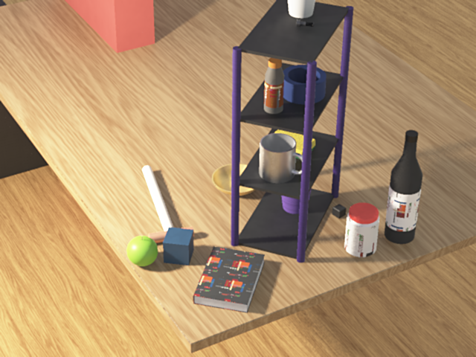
Ignore everything else; how wide is the cube seen at (x=178, y=246), in cm?
Answer: 8 centimetres
Ignore everything else; how wide is the bottle seen at (x=274, y=87), in cm?
Answer: 4 centimetres
how far the bottle seen at (x=274, y=87) from the cube seen at (x=178, y=246)
In cm, please.
Answer: 45 centimetres
Camera-to-cube seen at (x=178, y=246) range, in cm?
Answer: 253 centimetres
What's the depth of the bottle seen at (x=274, y=87) in this frame, in cm?
Answer: 240 centimetres
